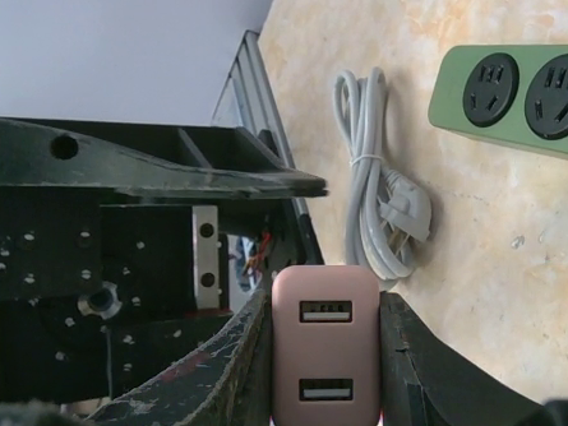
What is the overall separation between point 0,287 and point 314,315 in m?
0.12

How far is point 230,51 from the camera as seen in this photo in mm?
782

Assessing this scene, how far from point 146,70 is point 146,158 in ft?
2.14

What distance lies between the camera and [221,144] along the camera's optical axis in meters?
0.21

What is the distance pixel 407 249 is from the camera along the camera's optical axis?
33.9 centimetres

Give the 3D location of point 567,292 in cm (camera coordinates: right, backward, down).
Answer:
(12.8, -23.5, 3.6)

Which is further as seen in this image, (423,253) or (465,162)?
(423,253)

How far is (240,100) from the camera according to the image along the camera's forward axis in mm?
740

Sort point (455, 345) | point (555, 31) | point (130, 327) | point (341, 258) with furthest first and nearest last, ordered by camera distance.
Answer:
point (341, 258) > point (455, 345) > point (555, 31) > point (130, 327)

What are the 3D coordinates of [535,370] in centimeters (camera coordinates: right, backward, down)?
(11.8, -24.5, 7.4)

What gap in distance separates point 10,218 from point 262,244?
373mm

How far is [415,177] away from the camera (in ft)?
1.17

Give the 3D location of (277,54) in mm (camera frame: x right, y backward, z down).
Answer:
(-5, -644, -183)

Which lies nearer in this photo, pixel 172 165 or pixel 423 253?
pixel 172 165

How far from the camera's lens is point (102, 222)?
0.700 feet

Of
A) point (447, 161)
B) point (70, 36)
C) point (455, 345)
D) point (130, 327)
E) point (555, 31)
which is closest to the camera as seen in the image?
point (130, 327)

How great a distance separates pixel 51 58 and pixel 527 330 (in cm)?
69.1

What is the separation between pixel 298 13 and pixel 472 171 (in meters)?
0.37

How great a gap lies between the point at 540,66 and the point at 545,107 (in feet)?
0.07

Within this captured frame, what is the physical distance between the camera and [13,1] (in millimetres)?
692

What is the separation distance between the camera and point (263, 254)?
55.1 cm

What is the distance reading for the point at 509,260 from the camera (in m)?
0.27

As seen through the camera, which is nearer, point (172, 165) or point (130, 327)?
point (172, 165)
